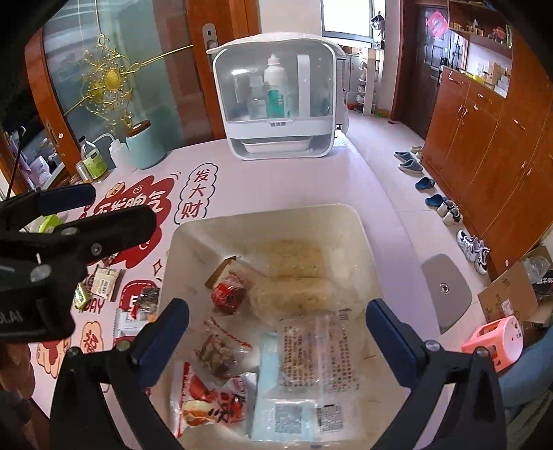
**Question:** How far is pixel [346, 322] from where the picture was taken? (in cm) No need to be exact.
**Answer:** It's 19 cm away.

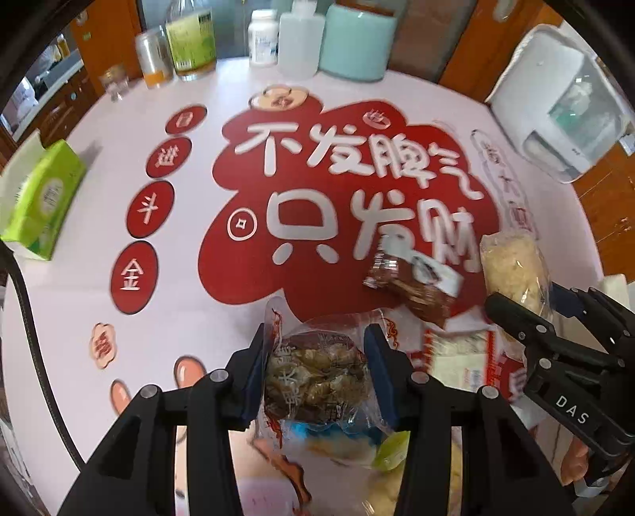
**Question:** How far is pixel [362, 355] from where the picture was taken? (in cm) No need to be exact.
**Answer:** It's 10 cm away.

